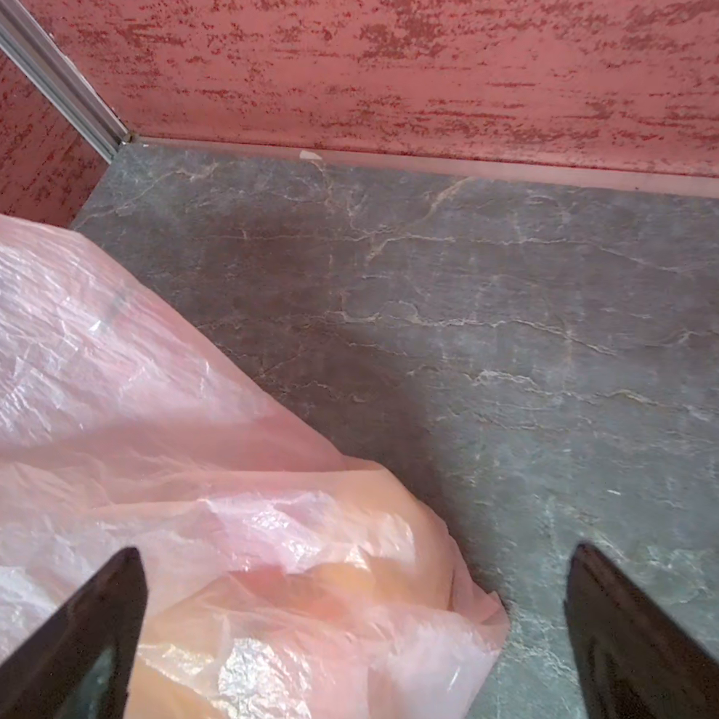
How far laterally do the gripper fingers have to travel to be aligned with the bag at [67, 383]? Answer: Left: 11cm
Along the approach direction, how far must the gripper still advance to reach the bag at [67, 383]? Answer: 10cm
